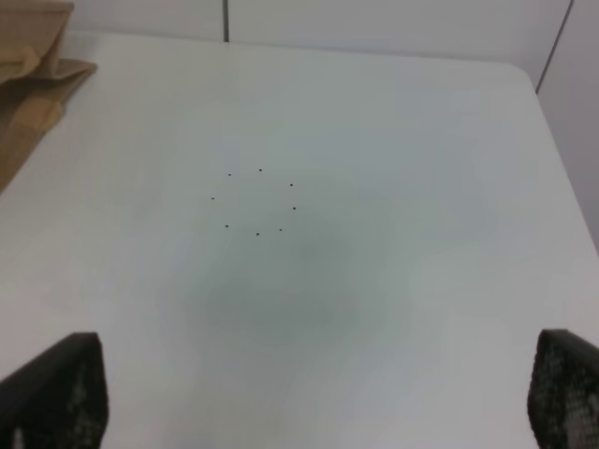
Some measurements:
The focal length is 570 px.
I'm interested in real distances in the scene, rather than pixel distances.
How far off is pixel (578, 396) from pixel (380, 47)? The vector from pixel (380, 47) to pixel (578, 396) has a length of 651 millimeters.
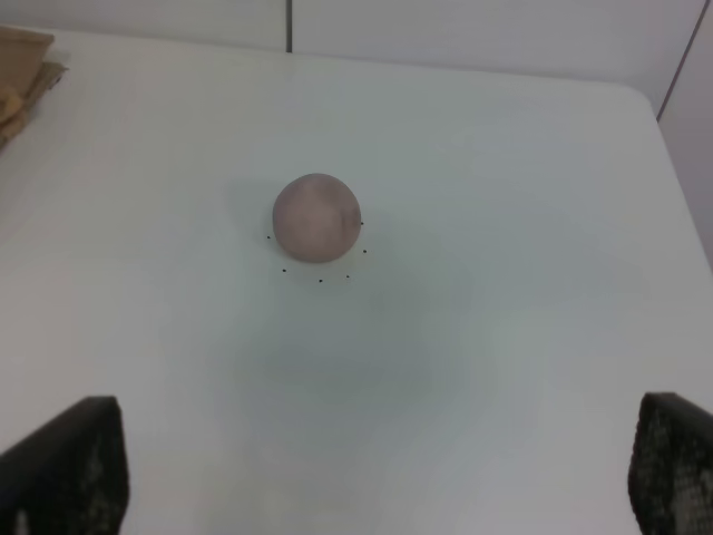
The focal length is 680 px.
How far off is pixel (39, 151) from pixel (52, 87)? The vector from pixel (52, 87) to pixel (39, 151) has a length of 90 millimeters.
